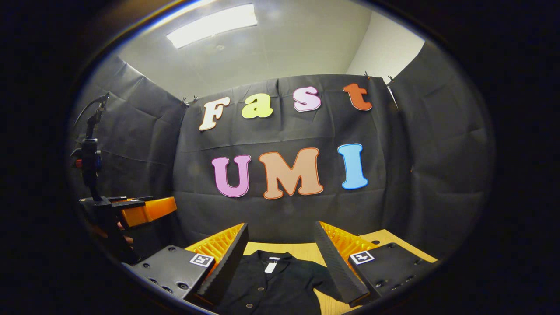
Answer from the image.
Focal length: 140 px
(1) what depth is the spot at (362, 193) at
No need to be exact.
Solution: The spot at (362, 193) sits about 0.74 m away.
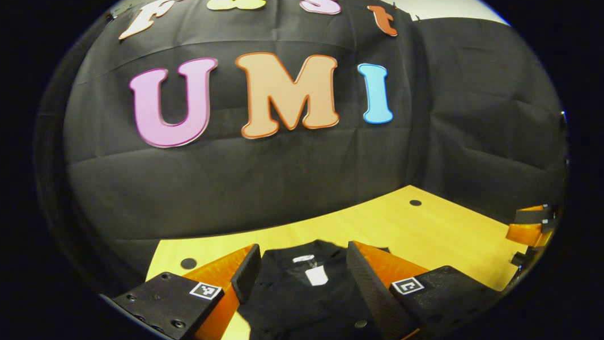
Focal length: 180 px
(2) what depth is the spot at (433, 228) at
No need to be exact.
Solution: The spot at (433, 228) sits about 0.41 m away.
